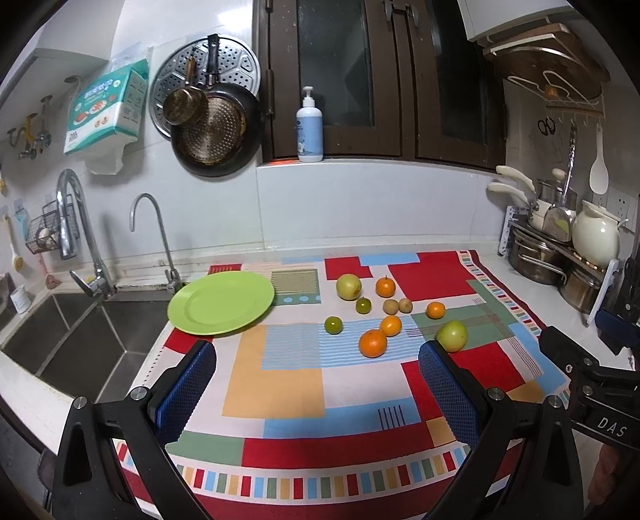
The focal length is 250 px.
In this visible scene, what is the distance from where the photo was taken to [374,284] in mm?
522

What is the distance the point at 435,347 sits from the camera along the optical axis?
0.10 m

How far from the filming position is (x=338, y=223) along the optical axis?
59.8 cm

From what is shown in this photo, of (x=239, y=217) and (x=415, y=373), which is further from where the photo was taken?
(x=239, y=217)

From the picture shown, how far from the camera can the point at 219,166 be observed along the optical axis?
1.582 ft

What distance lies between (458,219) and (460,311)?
0.32 meters

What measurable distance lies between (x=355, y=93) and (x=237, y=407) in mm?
707

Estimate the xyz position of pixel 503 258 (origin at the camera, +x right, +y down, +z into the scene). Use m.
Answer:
(0.590, -0.042, 0.616)

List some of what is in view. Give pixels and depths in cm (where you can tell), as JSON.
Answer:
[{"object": "double sink", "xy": [60, 336]}, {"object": "soap bottle", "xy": [309, 128], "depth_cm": 48.9}, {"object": "empty green plate", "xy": [221, 301], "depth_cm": 47.2}, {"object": "patchwork cloth", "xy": [279, 380], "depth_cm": 30.6}, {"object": "yellow-green apple", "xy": [347, 286], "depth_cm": 45.4}, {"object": "green apple", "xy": [452, 335], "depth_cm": 31.5}]

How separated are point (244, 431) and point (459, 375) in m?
0.26

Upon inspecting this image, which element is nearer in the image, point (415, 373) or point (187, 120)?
point (415, 373)

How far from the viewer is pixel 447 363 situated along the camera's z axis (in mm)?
86

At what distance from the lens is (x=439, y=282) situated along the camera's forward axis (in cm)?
51.3

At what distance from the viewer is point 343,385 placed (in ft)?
0.97

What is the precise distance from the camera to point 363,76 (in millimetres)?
486

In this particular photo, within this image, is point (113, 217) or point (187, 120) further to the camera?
point (113, 217)

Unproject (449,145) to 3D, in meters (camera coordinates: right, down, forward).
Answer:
(0.379, -0.365, 0.565)

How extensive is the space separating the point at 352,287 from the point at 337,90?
49.7 cm
